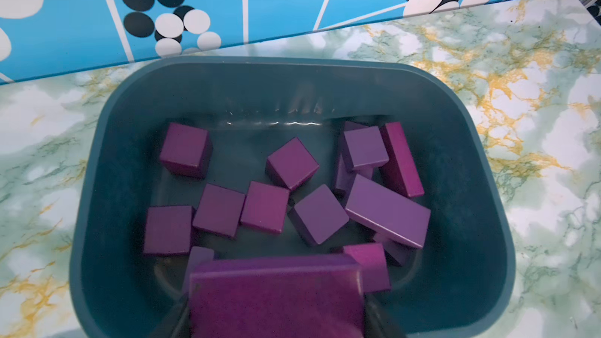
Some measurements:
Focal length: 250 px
Counting pixel columns from the left edge, does the purple block seen at <274, 310> sit in a higher-numbered column than the purple bar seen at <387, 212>? No
A hand sweeping in sideways from the right side of the frame would come level with which one first, the purple block seen at <274, 310> or the purple bar? The purple bar
